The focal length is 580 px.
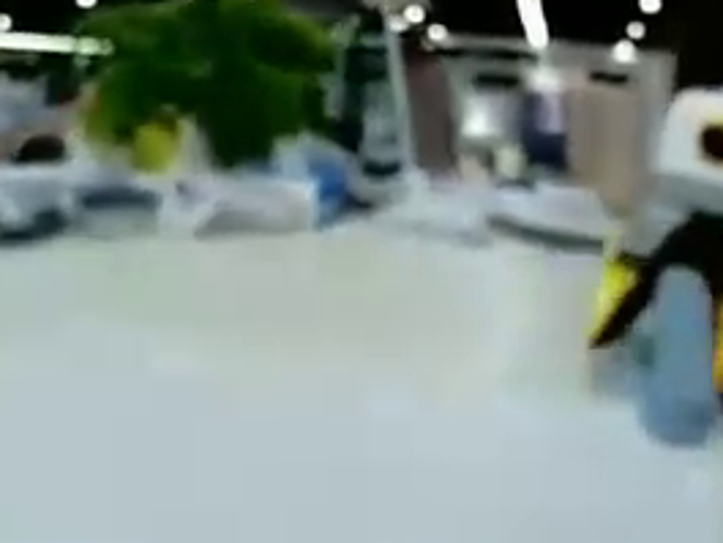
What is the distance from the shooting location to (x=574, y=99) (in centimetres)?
507.2

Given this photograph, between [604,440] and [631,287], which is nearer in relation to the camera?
[604,440]

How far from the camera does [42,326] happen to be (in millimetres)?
276

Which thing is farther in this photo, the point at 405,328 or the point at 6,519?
the point at 405,328

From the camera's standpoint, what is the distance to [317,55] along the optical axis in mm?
618

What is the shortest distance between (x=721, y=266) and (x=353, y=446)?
8.38 inches

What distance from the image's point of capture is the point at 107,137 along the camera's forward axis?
2.036 ft

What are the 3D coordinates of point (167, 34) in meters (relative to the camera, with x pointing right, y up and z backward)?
(-0.188, 0.245, -0.533)

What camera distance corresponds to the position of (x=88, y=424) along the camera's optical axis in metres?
0.186

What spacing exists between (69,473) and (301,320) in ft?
0.566

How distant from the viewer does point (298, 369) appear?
249 mm

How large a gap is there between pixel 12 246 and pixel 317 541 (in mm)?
456

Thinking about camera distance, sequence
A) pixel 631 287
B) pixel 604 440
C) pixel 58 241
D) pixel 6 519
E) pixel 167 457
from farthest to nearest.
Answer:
pixel 58 241 > pixel 631 287 > pixel 604 440 > pixel 167 457 > pixel 6 519

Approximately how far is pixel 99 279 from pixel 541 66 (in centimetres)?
558.5

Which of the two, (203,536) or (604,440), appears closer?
(203,536)

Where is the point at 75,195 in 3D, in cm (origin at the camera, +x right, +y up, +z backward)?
(-30.6, 8.7, -57.1)

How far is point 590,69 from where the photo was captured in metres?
5.024

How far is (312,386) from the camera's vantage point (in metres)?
0.233

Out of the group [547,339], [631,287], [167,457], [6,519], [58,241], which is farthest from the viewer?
[58,241]

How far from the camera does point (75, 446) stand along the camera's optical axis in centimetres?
17.1

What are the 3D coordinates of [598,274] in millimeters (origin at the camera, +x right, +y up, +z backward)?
(206, 0, -473)

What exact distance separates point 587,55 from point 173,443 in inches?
226.53

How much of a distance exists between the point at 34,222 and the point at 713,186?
555 millimetres
